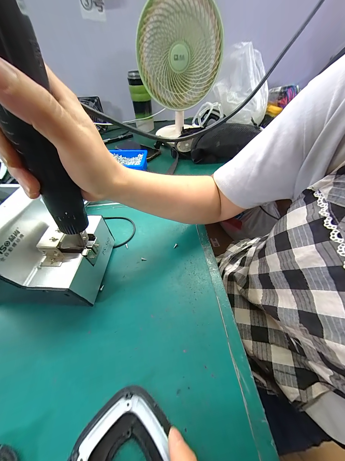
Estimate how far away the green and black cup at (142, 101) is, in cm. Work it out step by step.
Edges: (135, 70), (147, 131)
True span: about 25.9 cm
Span in the image = sqrt((147 - 135)^2 + (131 - 70)^2) = 62 px
Focal length: about 160 px
Distance from the camera = focal length * true span / span in the image = 160 * 25.9 / 62 = 66.8 cm
